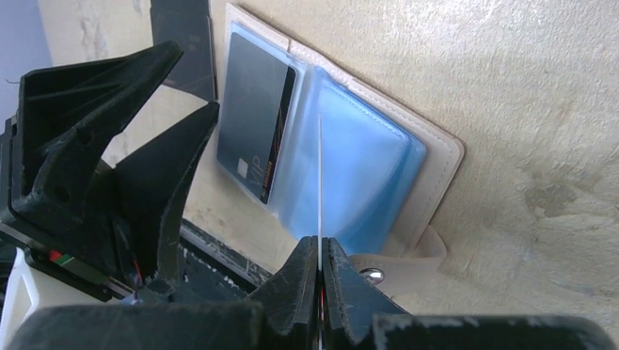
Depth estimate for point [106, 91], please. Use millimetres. 215 millimetres from the camera.
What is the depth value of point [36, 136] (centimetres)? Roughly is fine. 19 centimetres from the camera.
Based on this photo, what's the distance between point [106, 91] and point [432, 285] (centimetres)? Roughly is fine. About 19 centimetres apart.
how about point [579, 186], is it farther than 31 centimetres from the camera No.
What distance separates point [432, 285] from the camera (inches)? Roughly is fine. Depth: 7 inches.
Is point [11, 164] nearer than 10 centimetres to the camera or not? No.
